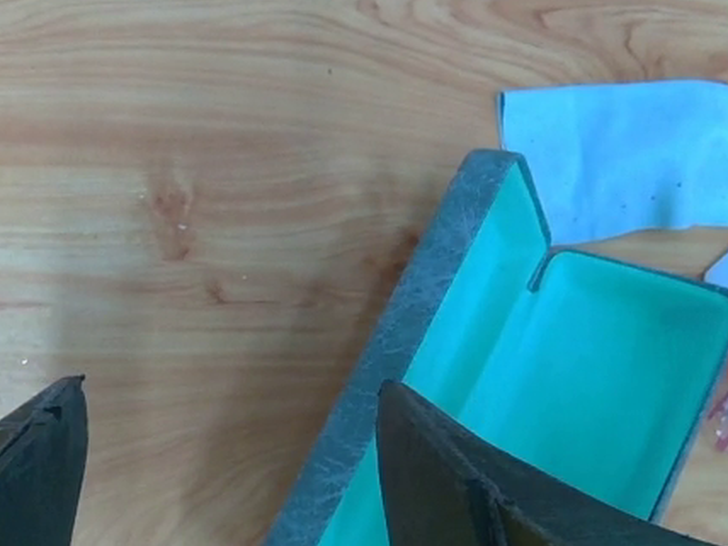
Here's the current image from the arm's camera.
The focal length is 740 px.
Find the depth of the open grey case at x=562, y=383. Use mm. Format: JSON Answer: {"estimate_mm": 274}
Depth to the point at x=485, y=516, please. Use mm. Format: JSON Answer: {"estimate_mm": 89}
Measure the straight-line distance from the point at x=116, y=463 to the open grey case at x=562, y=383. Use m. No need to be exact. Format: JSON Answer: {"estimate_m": 0.16}
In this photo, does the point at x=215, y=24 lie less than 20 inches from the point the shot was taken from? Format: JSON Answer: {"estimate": true}
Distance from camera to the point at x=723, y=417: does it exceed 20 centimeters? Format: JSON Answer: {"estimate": true}
